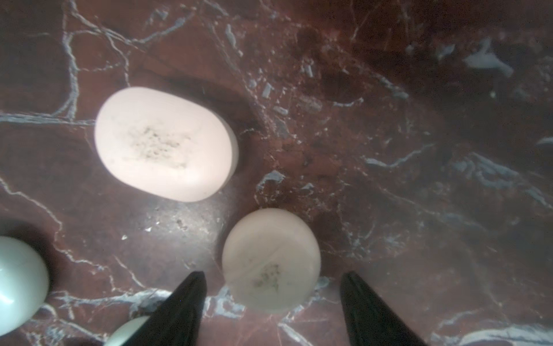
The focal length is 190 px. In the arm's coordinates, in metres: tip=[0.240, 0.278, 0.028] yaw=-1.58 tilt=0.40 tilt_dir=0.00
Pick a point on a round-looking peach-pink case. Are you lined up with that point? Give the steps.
Round-looking peach-pink case: at (270, 260)
Where the gripper would land: (272, 281)
Offset right in the image ≈ -0.001 m
Offset up in the image ≈ 0.012 m
Image right, in the arm's axes = (cos(yaw), sin(yaw)) = (cos(-1.58), sin(-1.58)) = (-0.009, -1.000)
Image up, in the arm's axes = (-sin(yaw), cos(yaw)) = (1.000, -0.009)
Move = offset right × image right + offset up × image up = -0.001 × (-0.009, -1.000) + 0.012 × (1.000, -0.009) = (0.012, 0.001) m
Goal = tip + move = (0.240, 0.278) + (0.012, 0.001) = (0.252, 0.279) m
Length of the move = √(0.012² + 0.001²) = 0.012 m
Lined up (within 0.02 m)? 0.012 < 0.02, so yes
